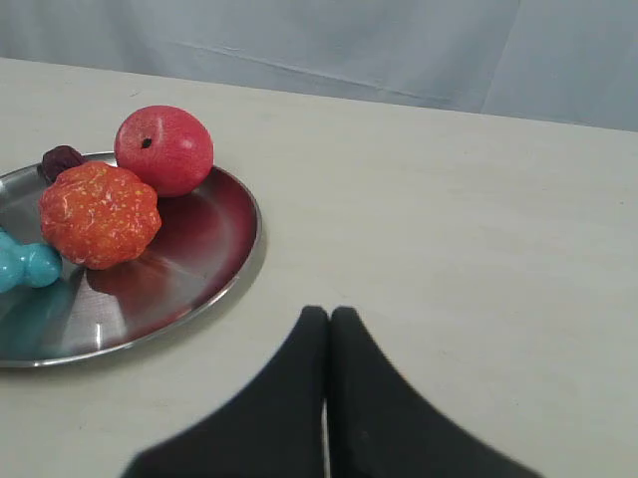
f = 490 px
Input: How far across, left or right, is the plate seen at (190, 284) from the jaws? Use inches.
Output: left 3.8 inches
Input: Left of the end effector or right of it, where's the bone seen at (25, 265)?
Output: left
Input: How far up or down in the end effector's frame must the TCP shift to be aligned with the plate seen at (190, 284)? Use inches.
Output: down 4.1 inches
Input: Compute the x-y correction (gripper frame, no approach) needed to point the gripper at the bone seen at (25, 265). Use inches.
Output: left 8.2 inches and down 3.2 inches
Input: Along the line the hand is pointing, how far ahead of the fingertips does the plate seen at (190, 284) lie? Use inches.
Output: approximately 9.2 inches
